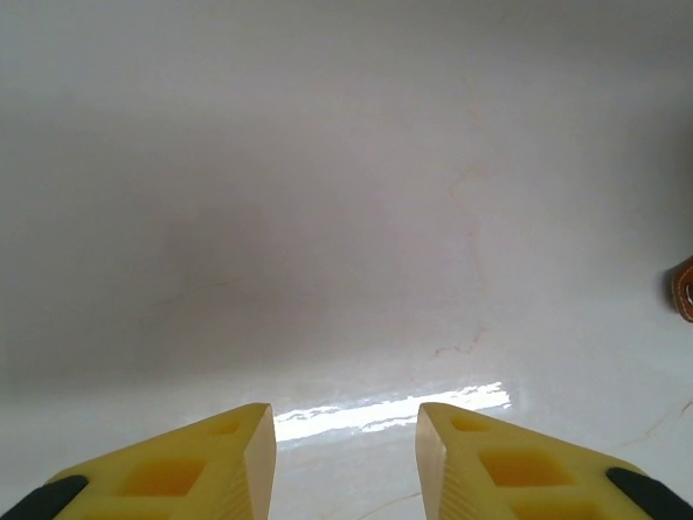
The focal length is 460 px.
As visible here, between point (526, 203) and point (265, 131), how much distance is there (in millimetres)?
100

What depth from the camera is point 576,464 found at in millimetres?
65

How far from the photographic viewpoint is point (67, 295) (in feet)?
0.440

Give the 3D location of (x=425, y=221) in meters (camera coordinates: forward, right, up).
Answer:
(0.163, 0.028, 0.014)

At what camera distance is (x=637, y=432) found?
0.628 ft

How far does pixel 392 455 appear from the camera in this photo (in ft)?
0.536

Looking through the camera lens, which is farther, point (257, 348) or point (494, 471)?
point (257, 348)

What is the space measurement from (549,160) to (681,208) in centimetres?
6.7

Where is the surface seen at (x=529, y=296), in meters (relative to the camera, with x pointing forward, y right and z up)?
(0.176, 0.070, -0.014)

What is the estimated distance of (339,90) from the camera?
0.502 feet

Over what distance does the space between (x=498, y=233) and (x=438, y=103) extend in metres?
0.052

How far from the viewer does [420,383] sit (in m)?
0.165

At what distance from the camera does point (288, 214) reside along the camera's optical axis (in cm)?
15.0

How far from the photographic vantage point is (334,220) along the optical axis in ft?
0.507

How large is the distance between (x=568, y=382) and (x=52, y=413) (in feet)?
0.595

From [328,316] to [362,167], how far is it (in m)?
0.052

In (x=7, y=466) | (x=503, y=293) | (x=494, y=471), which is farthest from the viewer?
(x=503, y=293)

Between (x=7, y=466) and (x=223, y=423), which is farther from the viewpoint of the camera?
(x=7, y=466)

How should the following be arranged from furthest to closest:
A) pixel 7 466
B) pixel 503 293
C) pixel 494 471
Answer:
pixel 503 293 > pixel 7 466 > pixel 494 471

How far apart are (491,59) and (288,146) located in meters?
0.083

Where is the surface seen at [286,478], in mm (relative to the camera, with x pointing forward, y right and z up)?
(154, -20, -73)

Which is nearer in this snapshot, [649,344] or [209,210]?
[209,210]

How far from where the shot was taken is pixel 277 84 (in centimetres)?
14.8
